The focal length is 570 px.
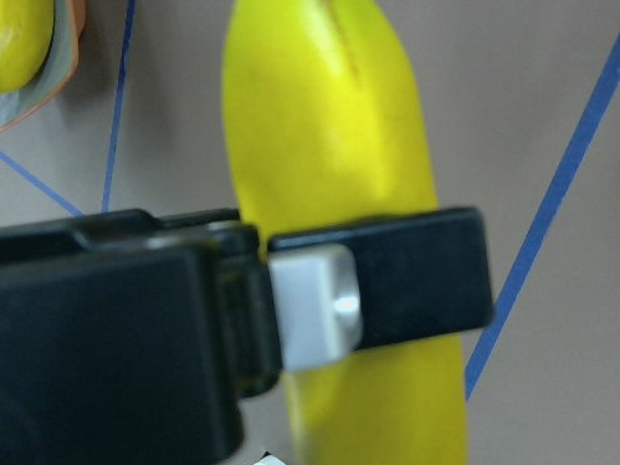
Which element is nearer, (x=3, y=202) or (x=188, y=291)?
(x=188, y=291)

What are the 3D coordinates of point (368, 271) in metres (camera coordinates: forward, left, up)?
(0.093, -0.010, -0.006)

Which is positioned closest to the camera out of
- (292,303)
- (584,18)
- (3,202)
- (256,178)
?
(292,303)

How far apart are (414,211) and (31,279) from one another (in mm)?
65

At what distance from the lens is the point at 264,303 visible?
8.3 cm

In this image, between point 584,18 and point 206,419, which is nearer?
point 206,419

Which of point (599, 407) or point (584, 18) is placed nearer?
point (584, 18)

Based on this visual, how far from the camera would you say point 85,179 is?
0.605 meters

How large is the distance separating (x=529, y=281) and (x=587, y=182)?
0.218 feet

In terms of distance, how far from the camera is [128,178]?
21.97 inches

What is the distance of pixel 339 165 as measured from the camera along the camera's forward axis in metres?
0.100

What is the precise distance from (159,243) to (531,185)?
29.2cm

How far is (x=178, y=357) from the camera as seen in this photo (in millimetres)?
66

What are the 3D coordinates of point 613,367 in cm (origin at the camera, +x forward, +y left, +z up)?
(31.2, -16.8, -7.5)

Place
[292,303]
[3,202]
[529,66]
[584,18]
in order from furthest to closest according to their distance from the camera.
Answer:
1. [3,202]
2. [529,66]
3. [584,18]
4. [292,303]

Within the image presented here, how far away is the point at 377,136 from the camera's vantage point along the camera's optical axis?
0.100 meters

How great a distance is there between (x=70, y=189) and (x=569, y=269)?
51.3cm

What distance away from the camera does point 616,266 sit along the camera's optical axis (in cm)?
30.2

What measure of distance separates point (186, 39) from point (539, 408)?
0.383 metres

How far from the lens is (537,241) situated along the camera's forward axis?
32.6 centimetres

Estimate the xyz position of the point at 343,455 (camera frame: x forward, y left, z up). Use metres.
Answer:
(0.109, -0.006, -0.042)

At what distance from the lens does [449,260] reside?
0.094 metres
